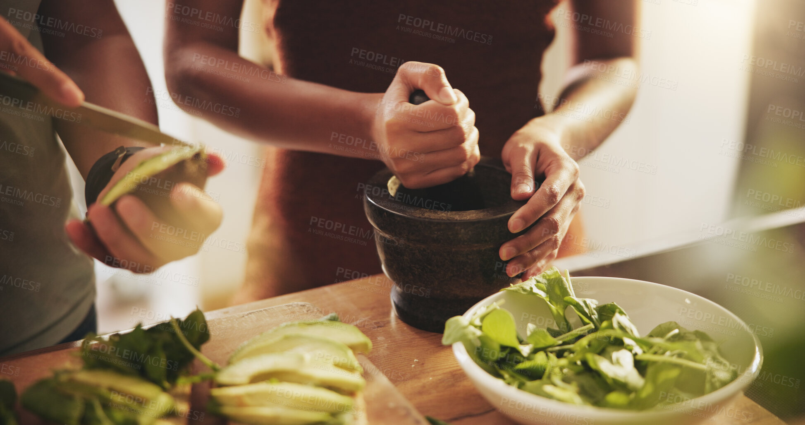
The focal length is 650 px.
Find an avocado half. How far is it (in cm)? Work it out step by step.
Position in the image: (161, 180)
Edge pixels: (101, 204), (206, 159)
Apparent span = sqrt((206 - 101)^2 + (204 - 159)^2) = 114 px
Real span: about 9.4 cm
Distance from the camera = focal length * real span / apparent span = 650 * 9.4 / 114 = 53.6 cm
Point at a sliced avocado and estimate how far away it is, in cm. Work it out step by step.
Position in the image: (290, 372)
Edge pixels: (220, 370), (361, 377)
Apparent span = sqrt((361 - 220)^2 + (377 - 370)^2) = 141 px
Real span: about 10.1 cm
Distance from the camera = focal length * real span / apparent span = 650 * 10.1 / 141 = 46.6 cm
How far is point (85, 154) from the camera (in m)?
0.73
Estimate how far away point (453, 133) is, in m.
0.65
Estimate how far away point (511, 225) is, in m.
0.58
